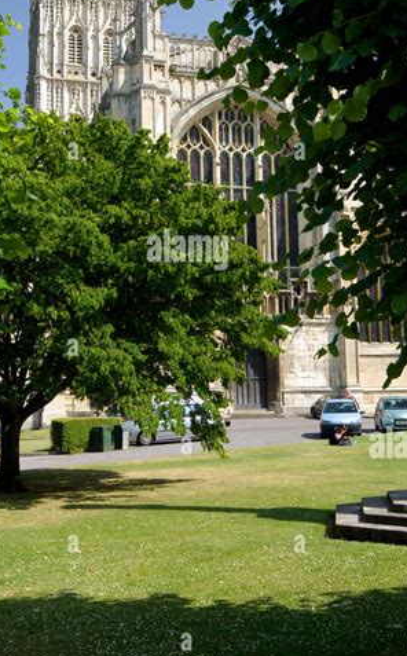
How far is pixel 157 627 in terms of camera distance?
7.15m

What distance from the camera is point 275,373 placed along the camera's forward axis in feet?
166

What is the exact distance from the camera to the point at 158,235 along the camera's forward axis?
17.7 metres

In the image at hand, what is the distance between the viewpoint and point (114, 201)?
62.5 feet

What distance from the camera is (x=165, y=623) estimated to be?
287 inches

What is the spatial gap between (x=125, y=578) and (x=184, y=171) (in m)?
13.0

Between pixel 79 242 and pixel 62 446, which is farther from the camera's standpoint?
pixel 62 446

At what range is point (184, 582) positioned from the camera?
888cm

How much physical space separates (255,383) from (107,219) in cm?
3410

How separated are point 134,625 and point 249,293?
13.6 meters

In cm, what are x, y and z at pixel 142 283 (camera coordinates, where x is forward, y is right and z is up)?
(1790, -138, 100)

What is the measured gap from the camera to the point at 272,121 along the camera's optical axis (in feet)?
171

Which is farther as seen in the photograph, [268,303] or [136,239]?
[268,303]

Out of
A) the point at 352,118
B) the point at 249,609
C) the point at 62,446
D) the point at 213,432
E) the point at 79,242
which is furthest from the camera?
the point at 62,446

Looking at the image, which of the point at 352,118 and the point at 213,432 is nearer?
the point at 352,118

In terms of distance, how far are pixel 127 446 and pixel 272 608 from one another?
2500cm

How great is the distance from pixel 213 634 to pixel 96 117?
52.8 ft

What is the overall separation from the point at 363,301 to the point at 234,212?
16.7 metres

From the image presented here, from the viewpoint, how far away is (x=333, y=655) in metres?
6.32

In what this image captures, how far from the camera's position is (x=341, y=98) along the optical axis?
4.28 meters

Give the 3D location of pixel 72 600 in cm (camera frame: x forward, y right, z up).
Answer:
(828, -135, -278)

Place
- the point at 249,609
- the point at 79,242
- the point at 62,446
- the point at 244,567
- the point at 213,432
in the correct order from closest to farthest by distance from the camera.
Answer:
the point at 249,609 → the point at 244,567 → the point at 79,242 → the point at 213,432 → the point at 62,446

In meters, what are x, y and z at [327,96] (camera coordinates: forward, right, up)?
(4.65, 0.73, 1.36)
